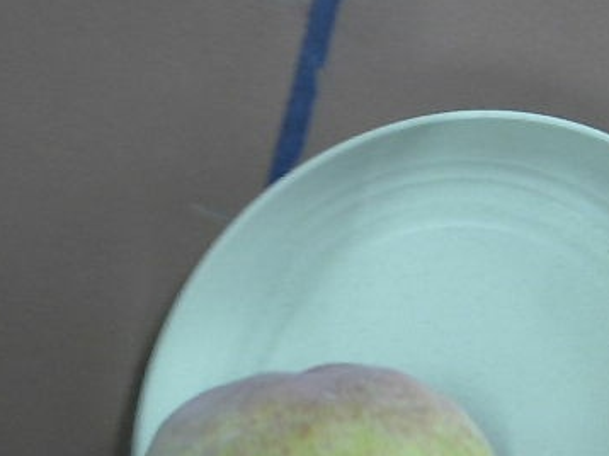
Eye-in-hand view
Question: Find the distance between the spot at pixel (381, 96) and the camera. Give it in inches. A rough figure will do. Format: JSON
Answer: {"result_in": 11}

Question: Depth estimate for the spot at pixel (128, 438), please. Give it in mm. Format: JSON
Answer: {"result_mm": 283}

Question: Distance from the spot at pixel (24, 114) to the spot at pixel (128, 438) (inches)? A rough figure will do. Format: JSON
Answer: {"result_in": 5}

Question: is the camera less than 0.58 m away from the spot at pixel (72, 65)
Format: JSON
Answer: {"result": true}

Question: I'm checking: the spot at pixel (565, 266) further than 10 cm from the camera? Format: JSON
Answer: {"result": true}

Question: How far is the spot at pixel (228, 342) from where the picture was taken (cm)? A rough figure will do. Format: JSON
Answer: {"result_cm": 27}

